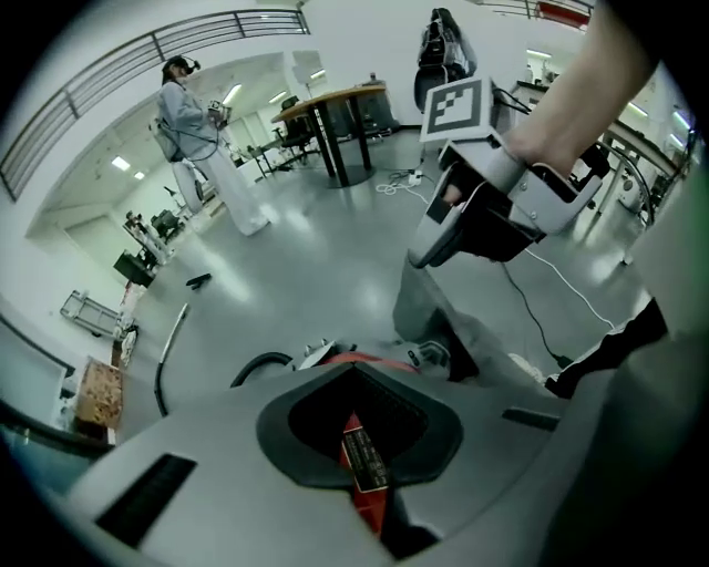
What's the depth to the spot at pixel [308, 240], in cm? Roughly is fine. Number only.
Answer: 104
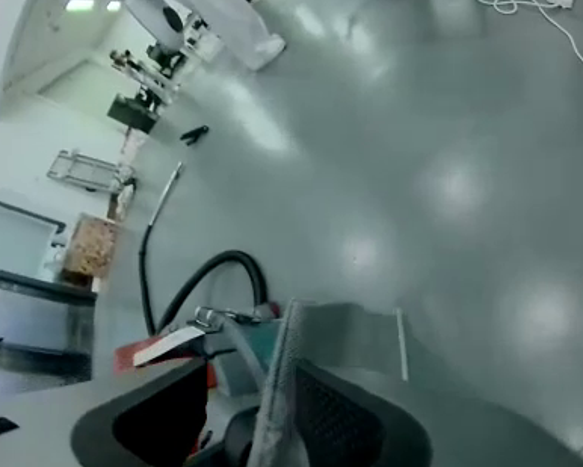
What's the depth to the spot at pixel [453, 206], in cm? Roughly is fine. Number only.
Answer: 44
